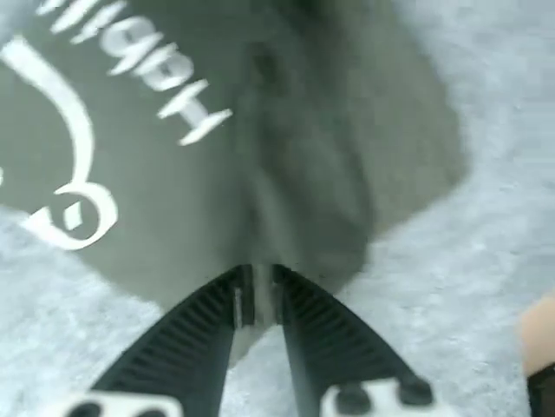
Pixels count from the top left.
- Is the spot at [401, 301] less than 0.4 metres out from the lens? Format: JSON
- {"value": true}
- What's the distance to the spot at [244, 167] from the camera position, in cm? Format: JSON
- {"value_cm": 17.4}
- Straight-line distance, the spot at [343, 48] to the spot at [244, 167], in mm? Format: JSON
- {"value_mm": 64}
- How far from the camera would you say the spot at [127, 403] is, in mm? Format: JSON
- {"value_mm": 72}
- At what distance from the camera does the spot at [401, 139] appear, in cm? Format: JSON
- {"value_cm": 17.3}
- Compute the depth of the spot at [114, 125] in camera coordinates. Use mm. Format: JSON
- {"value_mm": 162}
